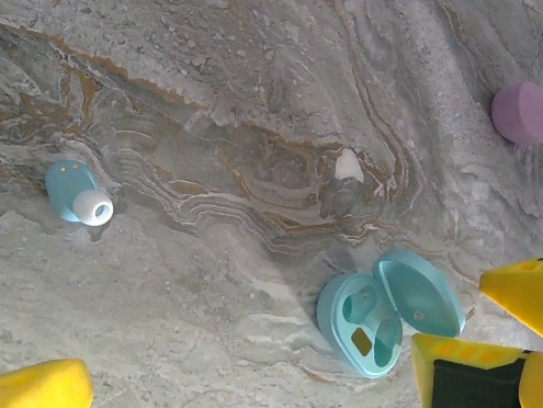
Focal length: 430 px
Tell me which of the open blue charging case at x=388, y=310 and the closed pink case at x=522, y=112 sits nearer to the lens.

the open blue charging case

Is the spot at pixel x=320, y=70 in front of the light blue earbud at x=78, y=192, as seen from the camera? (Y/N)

N

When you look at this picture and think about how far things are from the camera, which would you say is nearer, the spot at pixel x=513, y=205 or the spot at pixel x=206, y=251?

the spot at pixel x=206, y=251

